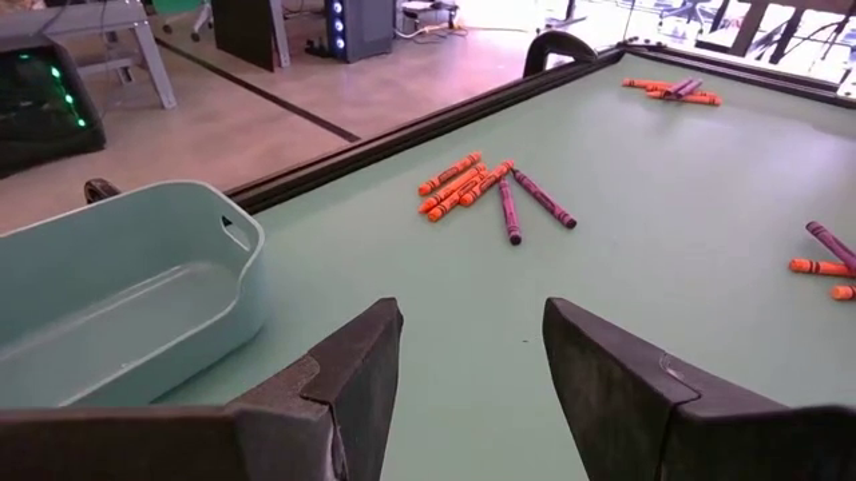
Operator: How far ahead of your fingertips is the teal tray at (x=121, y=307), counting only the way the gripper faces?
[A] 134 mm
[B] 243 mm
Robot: [A] 134 mm
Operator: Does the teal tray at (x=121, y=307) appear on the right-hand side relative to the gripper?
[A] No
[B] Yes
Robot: [A] No
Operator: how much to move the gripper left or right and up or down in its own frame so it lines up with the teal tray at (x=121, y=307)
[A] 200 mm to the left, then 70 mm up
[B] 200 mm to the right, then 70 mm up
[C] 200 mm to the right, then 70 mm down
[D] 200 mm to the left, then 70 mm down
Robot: [D] 200 mm to the left, then 70 mm down
